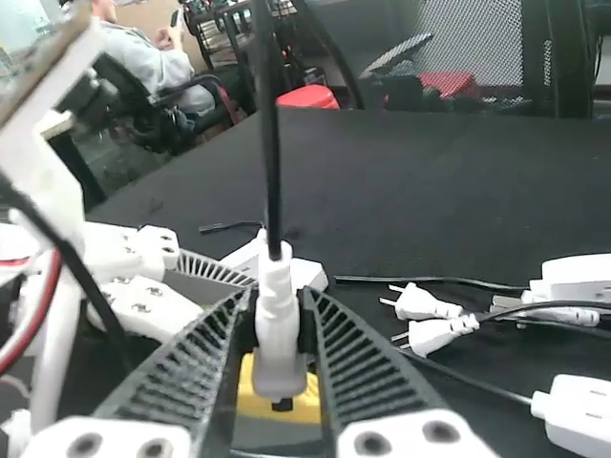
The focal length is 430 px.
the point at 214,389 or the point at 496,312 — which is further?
the point at 496,312

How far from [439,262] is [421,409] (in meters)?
0.241

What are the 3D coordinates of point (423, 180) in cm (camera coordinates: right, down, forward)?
(11.3, -3.9, 39.9)

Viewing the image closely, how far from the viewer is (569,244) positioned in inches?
11.41

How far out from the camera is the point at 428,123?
0.487 meters

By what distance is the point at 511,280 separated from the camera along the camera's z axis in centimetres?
28.0

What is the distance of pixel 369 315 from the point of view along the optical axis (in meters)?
0.290

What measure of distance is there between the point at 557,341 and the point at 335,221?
198 mm

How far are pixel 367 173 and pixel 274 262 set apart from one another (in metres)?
0.346

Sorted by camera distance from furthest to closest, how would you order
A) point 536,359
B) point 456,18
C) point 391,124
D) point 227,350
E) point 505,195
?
point 456,18, point 391,124, point 505,195, point 536,359, point 227,350

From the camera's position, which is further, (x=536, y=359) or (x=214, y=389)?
(x=536, y=359)

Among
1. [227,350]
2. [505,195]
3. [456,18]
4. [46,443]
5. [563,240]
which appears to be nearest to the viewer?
[46,443]

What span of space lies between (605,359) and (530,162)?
0.200 m

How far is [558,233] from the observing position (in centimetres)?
30.0

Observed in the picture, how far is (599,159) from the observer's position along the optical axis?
34.9 cm

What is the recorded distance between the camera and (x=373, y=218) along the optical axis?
1.234ft

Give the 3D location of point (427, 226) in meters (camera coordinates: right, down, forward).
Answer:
(0.101, 0.003, 0.346)

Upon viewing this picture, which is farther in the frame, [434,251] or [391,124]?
[391,124]

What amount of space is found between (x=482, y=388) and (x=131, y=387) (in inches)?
7.78

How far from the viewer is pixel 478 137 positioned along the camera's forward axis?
431 millimetres

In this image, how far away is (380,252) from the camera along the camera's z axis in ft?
1.112

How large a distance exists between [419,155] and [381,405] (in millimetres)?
386

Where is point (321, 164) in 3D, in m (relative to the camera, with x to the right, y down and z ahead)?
(0.024, -0.066, 0.488)
